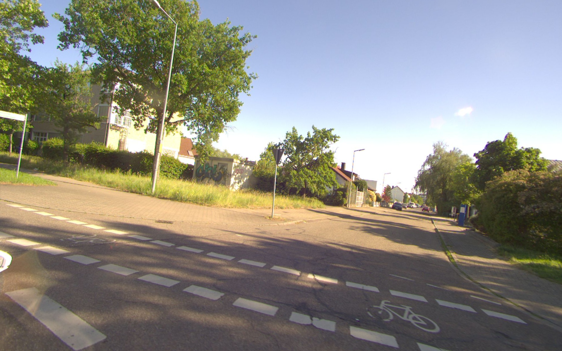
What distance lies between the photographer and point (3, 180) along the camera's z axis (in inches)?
472

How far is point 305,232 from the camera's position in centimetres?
1040

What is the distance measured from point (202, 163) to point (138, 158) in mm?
5671

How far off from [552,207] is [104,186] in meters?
20.4

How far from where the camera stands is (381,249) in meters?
8.99

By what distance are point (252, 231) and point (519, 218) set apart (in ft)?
36.6

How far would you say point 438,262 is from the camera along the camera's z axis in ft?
26.8

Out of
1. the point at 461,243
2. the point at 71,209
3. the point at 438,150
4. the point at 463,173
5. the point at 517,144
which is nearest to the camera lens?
the point at 71,209

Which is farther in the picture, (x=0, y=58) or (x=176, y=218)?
(x=0, y=58)

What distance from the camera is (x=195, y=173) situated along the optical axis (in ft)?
90.9

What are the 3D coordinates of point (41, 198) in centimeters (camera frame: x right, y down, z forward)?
(-812, 49, 975)

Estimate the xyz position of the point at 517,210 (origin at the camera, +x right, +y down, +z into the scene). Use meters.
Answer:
(9.65, 1.05, 11.86)

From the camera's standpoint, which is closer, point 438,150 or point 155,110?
point 155,110

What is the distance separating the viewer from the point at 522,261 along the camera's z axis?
904 cm

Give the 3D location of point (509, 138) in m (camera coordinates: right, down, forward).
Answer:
(14.51, -2.74, 18.41)

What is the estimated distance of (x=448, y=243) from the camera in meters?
12.6

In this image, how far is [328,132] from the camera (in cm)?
2597

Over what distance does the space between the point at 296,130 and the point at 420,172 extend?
4258cm

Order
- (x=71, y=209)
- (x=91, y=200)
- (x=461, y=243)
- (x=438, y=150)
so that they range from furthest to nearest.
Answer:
(x=438, y=150) → (x=461, y=243) → (x=91, y=200) → (x=71, y=209)

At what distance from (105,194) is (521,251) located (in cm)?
1707

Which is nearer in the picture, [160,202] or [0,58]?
[160,202]

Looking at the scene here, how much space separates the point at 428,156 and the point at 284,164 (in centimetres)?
5034

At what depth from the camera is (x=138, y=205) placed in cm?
1111
